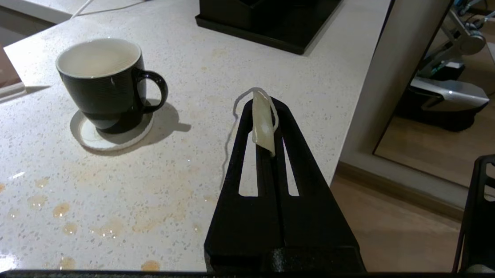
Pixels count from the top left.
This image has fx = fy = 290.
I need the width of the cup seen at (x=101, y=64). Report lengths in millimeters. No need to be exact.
About 92 millimetres
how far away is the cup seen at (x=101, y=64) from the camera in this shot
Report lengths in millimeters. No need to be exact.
About 334 millimetres
